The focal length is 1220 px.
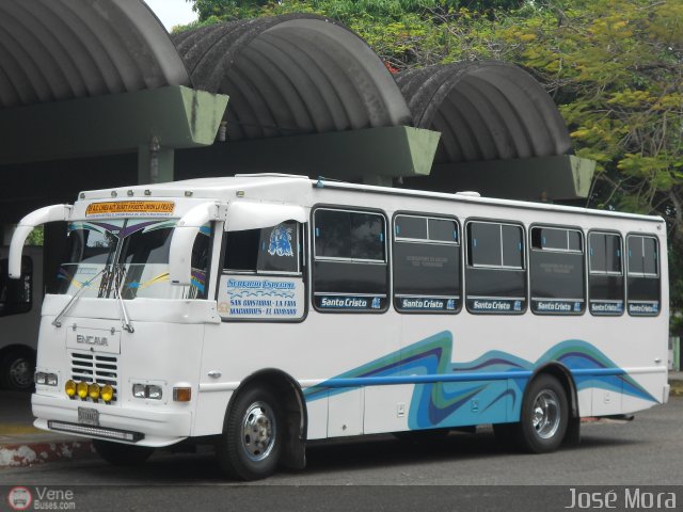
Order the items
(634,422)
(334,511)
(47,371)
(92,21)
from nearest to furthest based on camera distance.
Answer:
1. (334,511)
2. (47,371)
3. (92,21)
4. (634,422)

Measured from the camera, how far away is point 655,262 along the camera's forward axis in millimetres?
15836

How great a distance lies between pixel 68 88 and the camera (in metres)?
16.3

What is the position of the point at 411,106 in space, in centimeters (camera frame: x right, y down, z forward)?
(106, -226, 1836)

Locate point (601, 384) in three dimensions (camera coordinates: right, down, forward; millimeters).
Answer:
(3144, 1556, 14711)

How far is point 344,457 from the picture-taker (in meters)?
13.4

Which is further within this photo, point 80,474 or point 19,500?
point 80,474

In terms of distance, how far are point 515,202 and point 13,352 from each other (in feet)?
36.7

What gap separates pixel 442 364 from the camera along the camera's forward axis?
1275cm

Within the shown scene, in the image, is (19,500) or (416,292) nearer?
(19,500)

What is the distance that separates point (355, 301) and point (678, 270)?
20.1 meters

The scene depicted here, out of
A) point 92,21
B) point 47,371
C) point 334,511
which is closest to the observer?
point 334,511

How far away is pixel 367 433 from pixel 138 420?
2.53 metres

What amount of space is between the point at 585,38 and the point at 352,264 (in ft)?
47.2

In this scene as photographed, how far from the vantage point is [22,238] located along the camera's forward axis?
36.0 ft

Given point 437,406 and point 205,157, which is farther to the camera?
point 205,157

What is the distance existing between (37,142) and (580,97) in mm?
13166

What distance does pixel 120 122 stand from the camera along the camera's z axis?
50.9 feet

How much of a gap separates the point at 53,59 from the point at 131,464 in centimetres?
627

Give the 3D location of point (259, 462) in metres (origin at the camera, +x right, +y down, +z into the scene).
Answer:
(-0.74, 1.86, 10.95)

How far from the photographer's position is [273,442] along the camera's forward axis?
11.1 metres

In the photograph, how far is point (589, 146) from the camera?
82.6ft

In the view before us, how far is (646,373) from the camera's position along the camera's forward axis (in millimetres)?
15422
